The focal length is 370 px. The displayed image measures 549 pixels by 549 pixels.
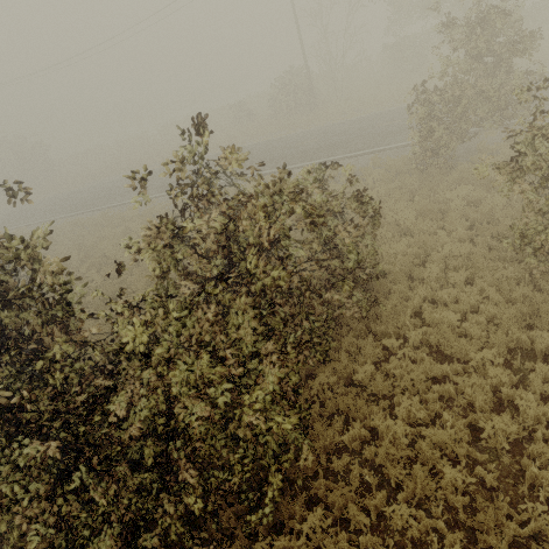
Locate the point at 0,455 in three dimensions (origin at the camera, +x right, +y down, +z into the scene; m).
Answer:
(-3.29, 2.15, 4.45)

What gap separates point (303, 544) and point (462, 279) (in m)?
6.73

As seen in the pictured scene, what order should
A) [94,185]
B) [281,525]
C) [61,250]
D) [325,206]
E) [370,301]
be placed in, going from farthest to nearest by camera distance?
[94,185]
[61,250]
[370,301]
[325,206]
[281,525]

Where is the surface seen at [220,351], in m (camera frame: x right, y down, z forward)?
(-0.70, 0.98, 4.82)

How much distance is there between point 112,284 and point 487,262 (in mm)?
13078

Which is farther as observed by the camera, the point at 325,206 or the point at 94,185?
the point at 94,185

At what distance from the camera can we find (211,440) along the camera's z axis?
19.0 ft

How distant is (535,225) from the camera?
25.1 feet

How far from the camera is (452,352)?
27.0ft

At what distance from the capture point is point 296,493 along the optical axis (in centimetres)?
685

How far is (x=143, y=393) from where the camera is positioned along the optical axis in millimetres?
5152

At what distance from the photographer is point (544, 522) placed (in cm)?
550

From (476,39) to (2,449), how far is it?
15.4 metres

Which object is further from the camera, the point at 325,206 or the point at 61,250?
the point at 61,250

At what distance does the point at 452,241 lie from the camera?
11006 millimetres

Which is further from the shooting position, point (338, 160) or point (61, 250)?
point (61, 250)

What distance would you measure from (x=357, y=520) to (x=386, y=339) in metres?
3.88

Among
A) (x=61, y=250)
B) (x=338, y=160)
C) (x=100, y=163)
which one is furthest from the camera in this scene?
(x=100, y=163)

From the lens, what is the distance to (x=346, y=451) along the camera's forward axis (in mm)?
7191
